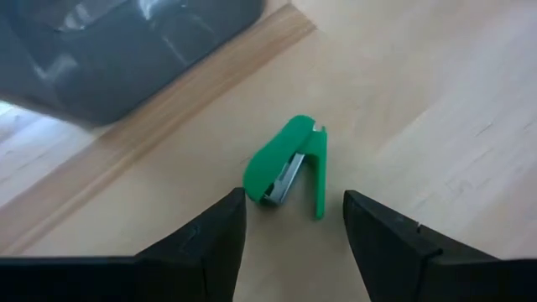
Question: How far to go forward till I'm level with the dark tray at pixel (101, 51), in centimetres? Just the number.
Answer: 5.5

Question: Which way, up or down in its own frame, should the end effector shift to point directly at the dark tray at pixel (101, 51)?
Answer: up

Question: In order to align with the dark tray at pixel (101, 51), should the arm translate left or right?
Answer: left

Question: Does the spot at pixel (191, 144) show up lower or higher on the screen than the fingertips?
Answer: higher

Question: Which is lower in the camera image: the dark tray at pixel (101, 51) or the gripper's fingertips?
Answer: the gripper's fingertips

